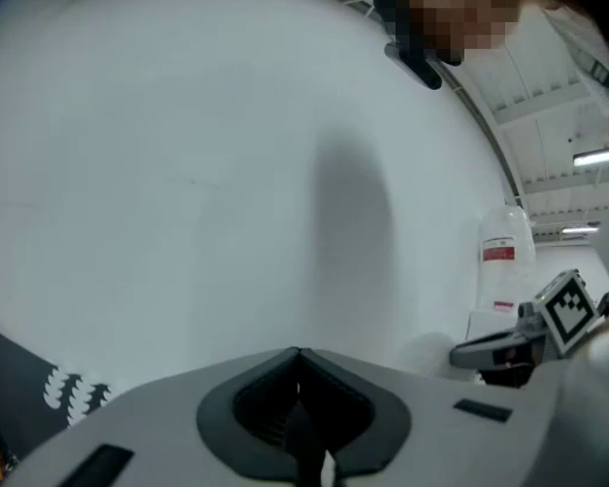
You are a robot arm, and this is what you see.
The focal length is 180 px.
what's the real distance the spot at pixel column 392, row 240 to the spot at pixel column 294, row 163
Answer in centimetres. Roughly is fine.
From the spot at pixel column 392, row 240 to the spot at pixel column 294, row 163 it is 29 cm.
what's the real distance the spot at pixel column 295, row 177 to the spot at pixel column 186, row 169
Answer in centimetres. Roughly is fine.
From the spot at pixel column 295, row 177 to the spot at pixel column 186, row 169 it is 20 cm.
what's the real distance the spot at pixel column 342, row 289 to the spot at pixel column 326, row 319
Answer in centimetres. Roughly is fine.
From the spot at pixel column 342, row 289 to the spot at pixel column 326, row 319 it is 7 cm.
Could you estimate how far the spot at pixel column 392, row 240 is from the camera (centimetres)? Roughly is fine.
From the lens, the spot at pixel column 392, row 240 is about 42 cm away.
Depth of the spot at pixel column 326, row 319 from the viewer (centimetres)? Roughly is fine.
The spot at pixel column 326, row 319 is at a depth of 32 cm.
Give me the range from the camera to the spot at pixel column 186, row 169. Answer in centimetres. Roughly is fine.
The spot at pixel column 186, row 169 lies at roughly 26 cm from the camera.
